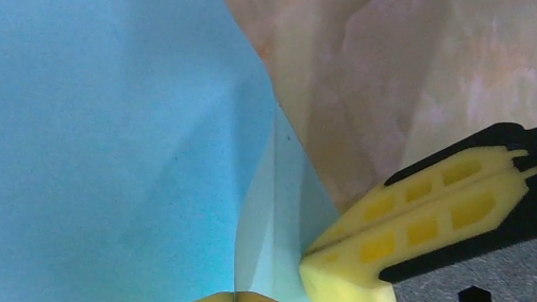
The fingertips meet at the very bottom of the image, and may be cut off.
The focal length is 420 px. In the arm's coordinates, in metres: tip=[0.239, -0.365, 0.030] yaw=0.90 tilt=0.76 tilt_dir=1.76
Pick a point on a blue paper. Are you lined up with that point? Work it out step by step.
Blue paper: at (83, 102)
Going straight down, the gripper lands at: (200, 272)
Error right in the picture ~ -0.032 m
Error up in the picture ~ 0.041 m
Picture right, in the arm's axes = (cos(yaw), sin(yaw)) = (cos(0.90), sin(0.90)) = (0.622, 0.783)
Picture up, in the arm's axes = (-sin(yaw), cos(yaw)) = (-0.783, 0.622)
Move = error right * picture right + error up * picture up = -0.032 * (0.622, 0.783) + 0.041 * (-0.783, 0.622) = (-0.052, 0.000) m
Target = tip + move = (0.239, -0.365) + (-0.052, 0.000) = (0.187, -0.365) m
Distance to move = sqrt((-0.052)**2 + 0.000**2) = 0.052 m
Lined up (within 0.02 m)? 0.052 >= 0.02, so no
